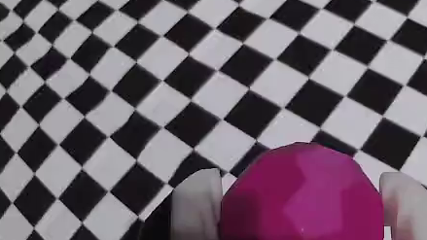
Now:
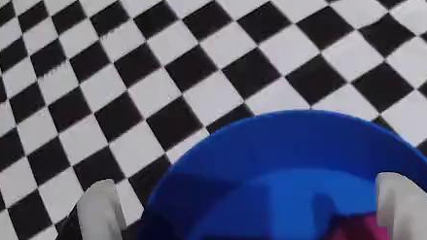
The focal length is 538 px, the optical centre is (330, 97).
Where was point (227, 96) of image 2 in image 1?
[22, 226]
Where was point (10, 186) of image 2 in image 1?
out of view
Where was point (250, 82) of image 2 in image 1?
[36, 208]
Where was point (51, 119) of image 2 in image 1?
out of view
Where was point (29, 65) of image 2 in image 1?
out of view
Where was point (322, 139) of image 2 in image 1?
out of view
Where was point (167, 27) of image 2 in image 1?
out of view
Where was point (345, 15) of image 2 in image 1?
[100, 122]
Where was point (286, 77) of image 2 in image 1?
[61, 198]
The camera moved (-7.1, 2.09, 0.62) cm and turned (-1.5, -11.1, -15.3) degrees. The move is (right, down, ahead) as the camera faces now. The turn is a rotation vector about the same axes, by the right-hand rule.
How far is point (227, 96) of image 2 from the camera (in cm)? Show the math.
Match in image 1: (22, 226)
Lens distortion: too large to triangulate
Depth by eye ≈ 22.8 cm
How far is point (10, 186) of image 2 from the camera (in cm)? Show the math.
Match in image 1: out of view, so can't triangulate
Depth by eye ≈ 20.4 cm
